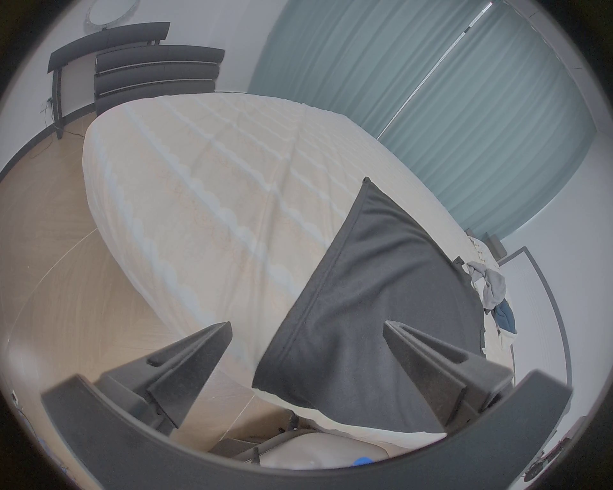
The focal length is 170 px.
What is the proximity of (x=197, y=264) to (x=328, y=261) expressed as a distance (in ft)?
0.424

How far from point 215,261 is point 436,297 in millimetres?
361

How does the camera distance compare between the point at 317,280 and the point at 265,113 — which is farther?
the point at 265,113

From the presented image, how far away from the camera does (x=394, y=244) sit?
0.269m

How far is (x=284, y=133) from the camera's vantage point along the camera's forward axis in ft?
1.045

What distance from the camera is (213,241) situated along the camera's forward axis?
0.441ft

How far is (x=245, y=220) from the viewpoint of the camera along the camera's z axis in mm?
160

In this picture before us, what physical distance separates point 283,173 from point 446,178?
5.539 ft

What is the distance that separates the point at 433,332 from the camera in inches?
7.85

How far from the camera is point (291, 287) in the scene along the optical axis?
148mm

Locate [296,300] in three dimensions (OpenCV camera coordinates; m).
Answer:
(-0.008, 0.050, 0.143)

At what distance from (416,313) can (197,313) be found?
267 mm

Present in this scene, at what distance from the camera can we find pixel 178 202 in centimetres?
13.4

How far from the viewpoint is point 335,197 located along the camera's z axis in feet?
0.873

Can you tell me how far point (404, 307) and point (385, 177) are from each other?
45.9 centimetres

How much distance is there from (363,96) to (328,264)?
1.699 m

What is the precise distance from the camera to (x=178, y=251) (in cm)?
11.6

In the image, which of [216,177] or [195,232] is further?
[216,177]

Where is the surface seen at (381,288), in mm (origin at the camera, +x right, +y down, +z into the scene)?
(94, 56, 193)

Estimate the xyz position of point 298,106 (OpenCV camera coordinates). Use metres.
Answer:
(-0.029, -0.576, 0.567)

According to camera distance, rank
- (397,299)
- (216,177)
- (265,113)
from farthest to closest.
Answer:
(265,113), (397,299), (216,177)

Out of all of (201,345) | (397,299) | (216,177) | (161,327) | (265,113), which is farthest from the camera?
(265,113)
